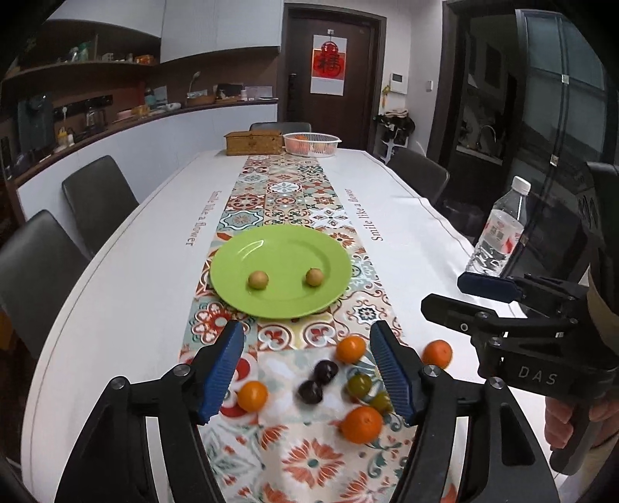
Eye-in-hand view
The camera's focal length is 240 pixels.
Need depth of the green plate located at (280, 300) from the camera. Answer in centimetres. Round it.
32 cm
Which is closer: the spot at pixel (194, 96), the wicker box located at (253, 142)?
The wicker box located at (253, 142)
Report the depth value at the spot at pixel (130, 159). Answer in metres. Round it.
1.01 m
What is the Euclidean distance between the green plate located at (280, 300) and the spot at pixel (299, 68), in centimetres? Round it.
237 cm
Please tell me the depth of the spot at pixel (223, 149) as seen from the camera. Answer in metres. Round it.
1.06 m
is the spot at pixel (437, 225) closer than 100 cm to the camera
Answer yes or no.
Yes
